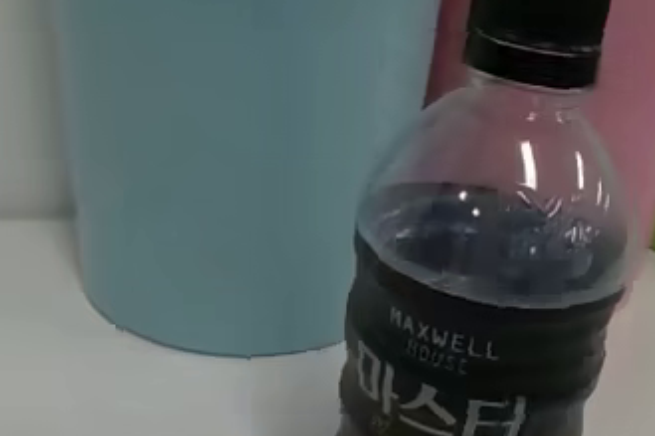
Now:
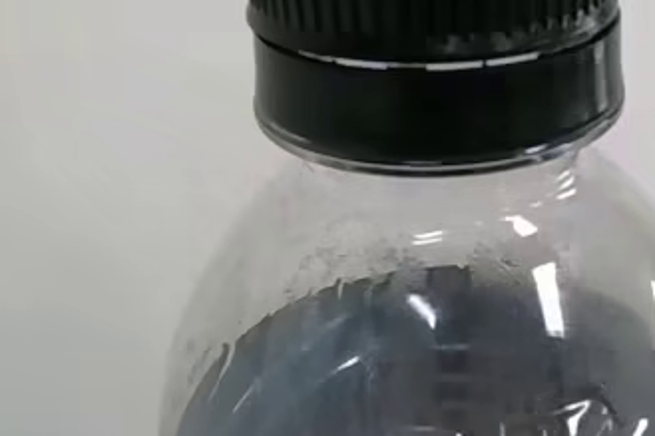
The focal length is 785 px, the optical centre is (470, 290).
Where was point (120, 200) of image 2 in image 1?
out of view
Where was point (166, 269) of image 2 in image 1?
out of view
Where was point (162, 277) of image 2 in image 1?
out of view
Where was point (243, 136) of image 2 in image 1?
out of view
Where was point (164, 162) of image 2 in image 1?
out of view
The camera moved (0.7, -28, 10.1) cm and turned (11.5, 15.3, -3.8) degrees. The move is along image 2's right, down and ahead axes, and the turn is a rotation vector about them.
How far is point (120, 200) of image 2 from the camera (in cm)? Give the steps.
In image 1: out of view, so can't triangulate
Estimated depth ≈ 25.0 cm
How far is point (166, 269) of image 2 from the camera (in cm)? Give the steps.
In image 1: out of view, so can't triangulate
Estimated depth ≈ 26.9 cm
